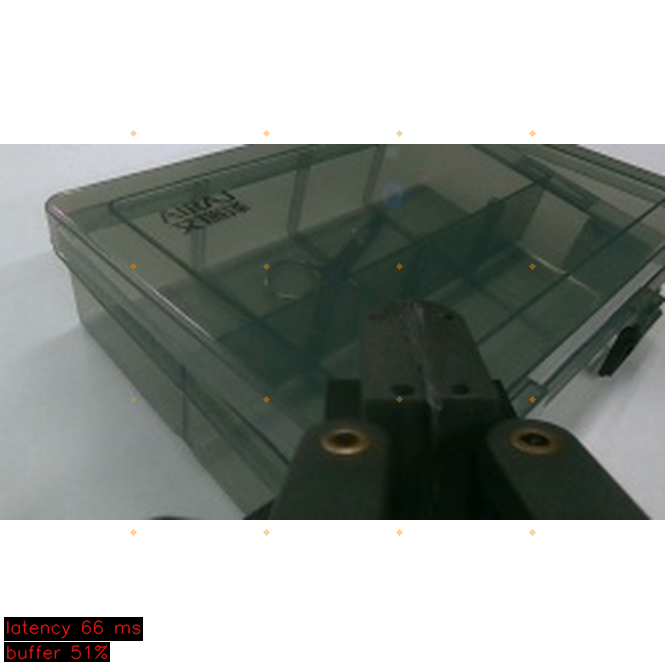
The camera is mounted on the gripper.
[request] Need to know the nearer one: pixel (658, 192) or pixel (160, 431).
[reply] pixel (160, 431)
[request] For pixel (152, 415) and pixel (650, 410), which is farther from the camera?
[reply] pixel (650, 410)
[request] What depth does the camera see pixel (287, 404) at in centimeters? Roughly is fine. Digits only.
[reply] 12
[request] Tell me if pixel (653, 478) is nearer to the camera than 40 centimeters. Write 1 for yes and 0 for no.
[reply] 1
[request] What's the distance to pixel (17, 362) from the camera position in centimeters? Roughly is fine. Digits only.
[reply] 18
